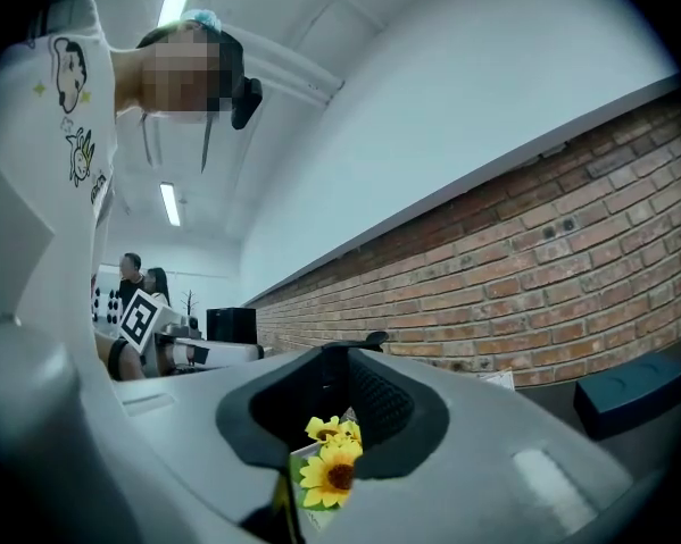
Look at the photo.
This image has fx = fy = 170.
**Tell me which of the point at x=200, y=273 and the point at x=276, y=267 sits nearer to the lens.**
the point at x=276, y=267

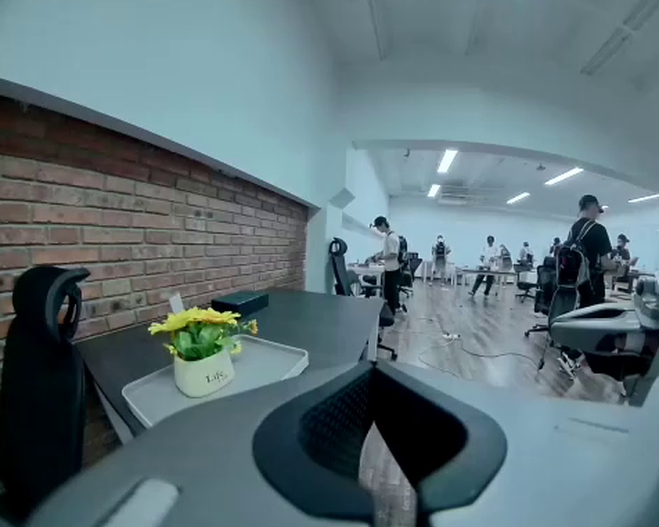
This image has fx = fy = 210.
**Tell me which of the point at x=388, y=72 and the point at x=479, y=252 sits nearer to the lens.**
the point at x=388, y=72

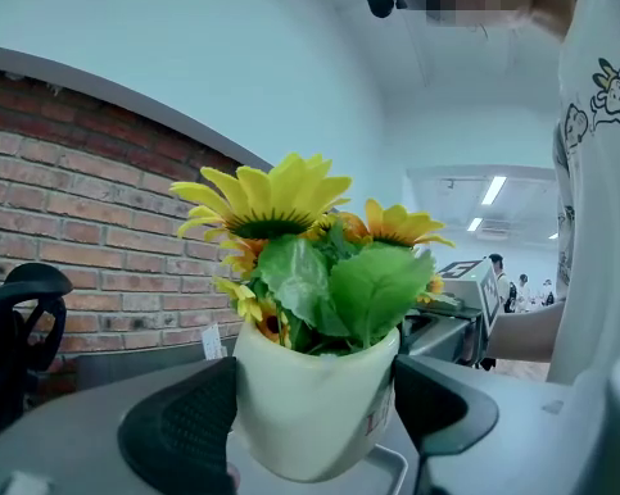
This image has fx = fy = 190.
**Tell me which of the point at x=456, y=269 and the point at x=243, y=246 sits nearer to the lens.**
the point at x=243, y=246

